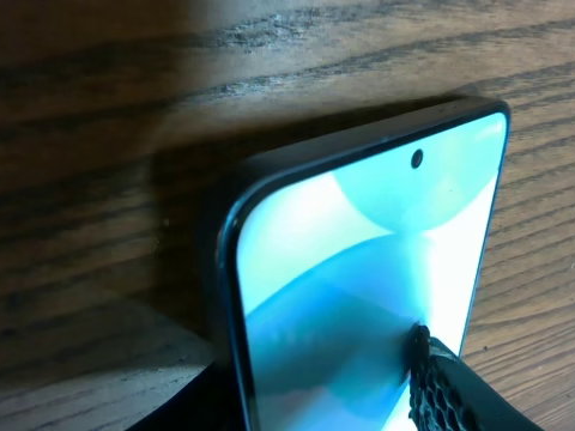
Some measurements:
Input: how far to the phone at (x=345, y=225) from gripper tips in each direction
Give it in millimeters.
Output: right 2 millimeters; up 38 millimeters; back 5 millimeters
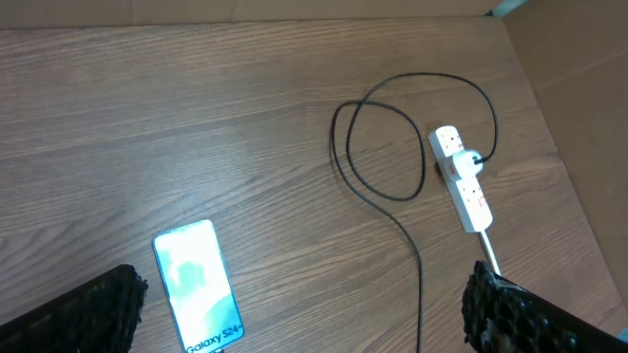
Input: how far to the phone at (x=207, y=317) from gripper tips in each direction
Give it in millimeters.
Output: left 127 millimeters; down 292 millimeters; forward 230 millimeters
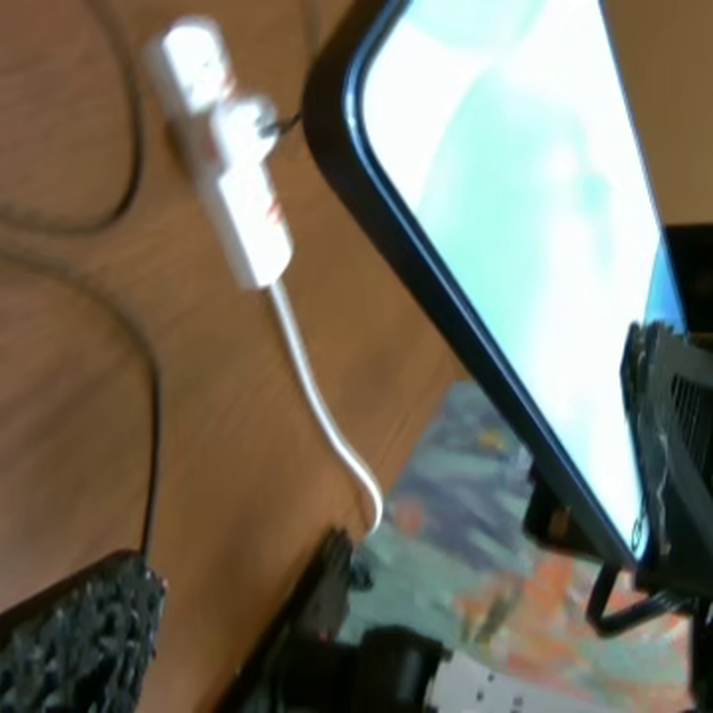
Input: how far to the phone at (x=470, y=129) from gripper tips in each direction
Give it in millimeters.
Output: right 4 millimeters; up 61 millimeters; forward 24 millimeters
